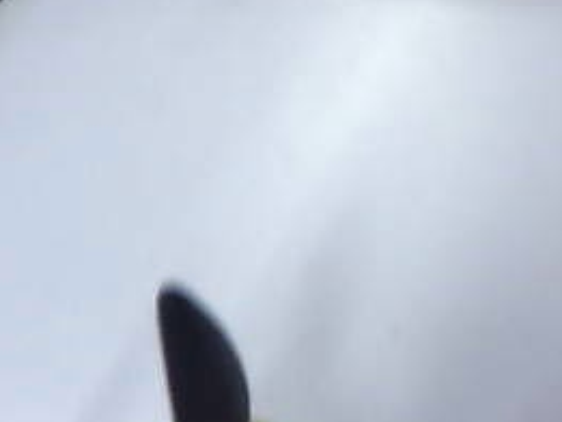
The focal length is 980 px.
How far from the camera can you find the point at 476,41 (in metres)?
0.213

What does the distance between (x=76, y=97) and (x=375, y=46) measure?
78 millimetres

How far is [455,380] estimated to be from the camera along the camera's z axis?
18.3 centimetres

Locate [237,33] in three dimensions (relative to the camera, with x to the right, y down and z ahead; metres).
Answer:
(-0.010, -0.043, 0.236)

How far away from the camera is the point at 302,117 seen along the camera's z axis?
21.9 cm

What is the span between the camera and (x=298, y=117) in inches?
8.63

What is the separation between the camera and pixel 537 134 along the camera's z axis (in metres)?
0.199

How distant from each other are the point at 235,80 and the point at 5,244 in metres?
0.067

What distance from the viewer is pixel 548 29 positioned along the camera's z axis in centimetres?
20.9

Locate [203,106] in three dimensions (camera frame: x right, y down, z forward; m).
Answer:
(-0.018, -0.025, 0.230)

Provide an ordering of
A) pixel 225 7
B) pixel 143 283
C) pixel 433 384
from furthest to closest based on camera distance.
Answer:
pixel 225 7 → pixel 143 283 → pixel 433 384

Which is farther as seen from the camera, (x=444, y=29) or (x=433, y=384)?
(x=444, y=29)

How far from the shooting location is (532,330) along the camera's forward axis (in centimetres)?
18.3

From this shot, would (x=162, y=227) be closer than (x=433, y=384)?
No

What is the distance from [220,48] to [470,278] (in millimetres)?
85

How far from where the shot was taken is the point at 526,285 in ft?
0.612

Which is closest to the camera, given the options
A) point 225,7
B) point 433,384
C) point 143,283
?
point 433,384

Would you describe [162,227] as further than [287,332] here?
Yes

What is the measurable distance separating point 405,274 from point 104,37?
0.106 meters

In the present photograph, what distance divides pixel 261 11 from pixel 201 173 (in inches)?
1.78

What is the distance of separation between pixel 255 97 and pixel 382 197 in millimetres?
41

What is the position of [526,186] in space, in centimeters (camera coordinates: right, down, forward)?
(4.7, -0.5, 19.5)

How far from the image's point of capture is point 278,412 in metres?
0.191
